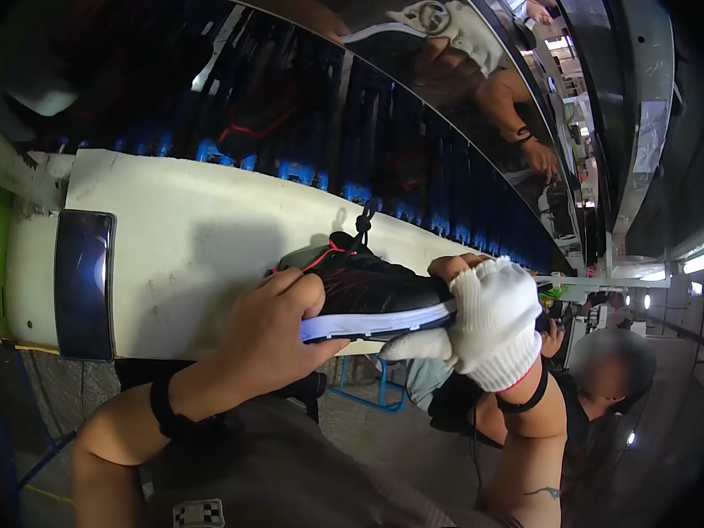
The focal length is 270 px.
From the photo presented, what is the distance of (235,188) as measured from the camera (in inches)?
12.04

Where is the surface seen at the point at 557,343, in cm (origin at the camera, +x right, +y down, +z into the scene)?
(66.2, 25.5, 65.5)

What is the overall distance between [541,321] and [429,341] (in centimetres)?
77.6

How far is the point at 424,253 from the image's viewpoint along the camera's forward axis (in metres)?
0.56

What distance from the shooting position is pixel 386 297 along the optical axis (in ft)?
0.73

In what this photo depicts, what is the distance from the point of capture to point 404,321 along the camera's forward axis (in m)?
0.20

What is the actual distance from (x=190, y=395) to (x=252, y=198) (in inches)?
9.53

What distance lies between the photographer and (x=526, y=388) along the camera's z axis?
191 millimetres

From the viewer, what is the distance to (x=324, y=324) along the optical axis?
0.24 m

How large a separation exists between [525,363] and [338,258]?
8.24 inches

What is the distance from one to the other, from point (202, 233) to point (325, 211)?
0.599 feet

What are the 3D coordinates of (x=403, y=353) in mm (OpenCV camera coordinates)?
(40, 68, 198)

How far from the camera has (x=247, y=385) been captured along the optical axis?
0.20 metres

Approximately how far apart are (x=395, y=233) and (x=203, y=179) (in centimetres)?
33.9

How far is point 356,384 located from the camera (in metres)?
1.55

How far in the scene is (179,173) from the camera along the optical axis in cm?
26.0

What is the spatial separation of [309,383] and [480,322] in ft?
1.24

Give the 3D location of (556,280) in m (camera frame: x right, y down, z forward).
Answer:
(1.019, 0.084, 1.063)
